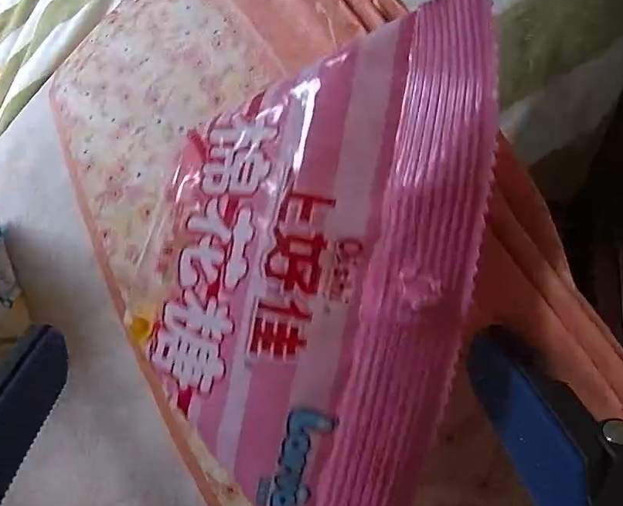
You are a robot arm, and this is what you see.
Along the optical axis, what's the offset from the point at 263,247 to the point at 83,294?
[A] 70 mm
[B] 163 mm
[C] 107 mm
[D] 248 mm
[C]
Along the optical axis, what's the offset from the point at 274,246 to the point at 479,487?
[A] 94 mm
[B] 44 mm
[B]
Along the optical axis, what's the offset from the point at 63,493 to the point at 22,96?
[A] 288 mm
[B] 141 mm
[A]
